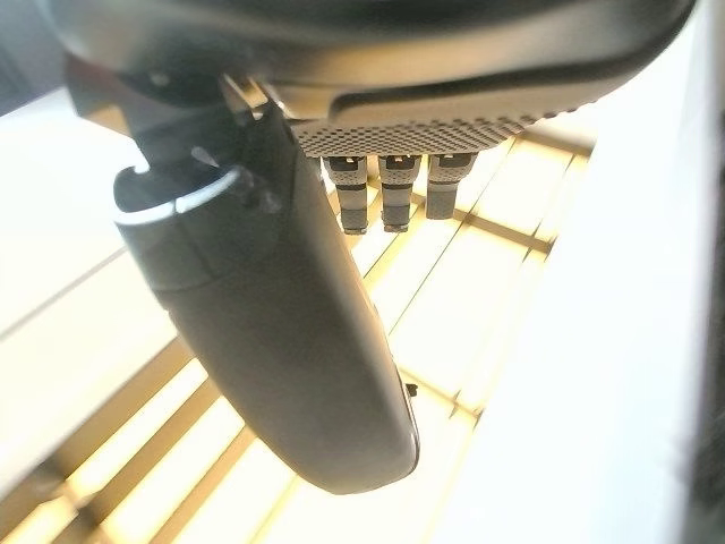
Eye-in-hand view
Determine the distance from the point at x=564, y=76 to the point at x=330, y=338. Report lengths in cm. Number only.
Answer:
5.6
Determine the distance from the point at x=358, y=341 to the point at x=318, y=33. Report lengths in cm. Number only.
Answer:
5.0
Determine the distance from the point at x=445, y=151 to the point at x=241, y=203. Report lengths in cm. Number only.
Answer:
5.6
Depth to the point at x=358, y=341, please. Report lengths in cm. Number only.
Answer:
6.9
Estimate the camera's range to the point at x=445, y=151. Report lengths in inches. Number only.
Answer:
3.3
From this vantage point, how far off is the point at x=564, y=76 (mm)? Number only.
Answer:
51
